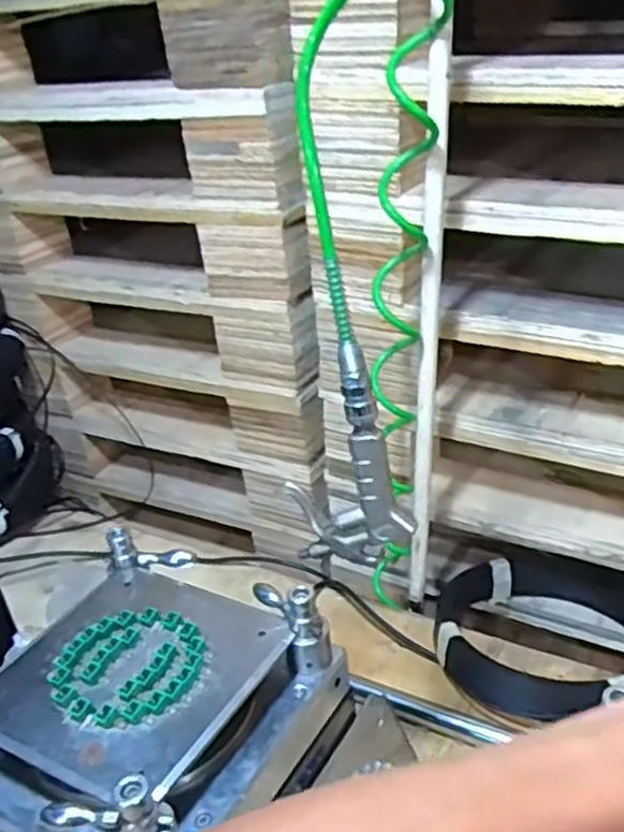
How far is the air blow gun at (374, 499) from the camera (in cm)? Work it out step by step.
Edges: (339, 344), (400, 558)
Real size ≈ 16.3 cm
Size in pixels = √((400 − 339)² + (558 − 344)²) = 223 px
Focal length ≈ 770 px
Depth = focal length × real size ÷ size in pixels = 770 × 16.3 ÷ 223 = 56.3 cm
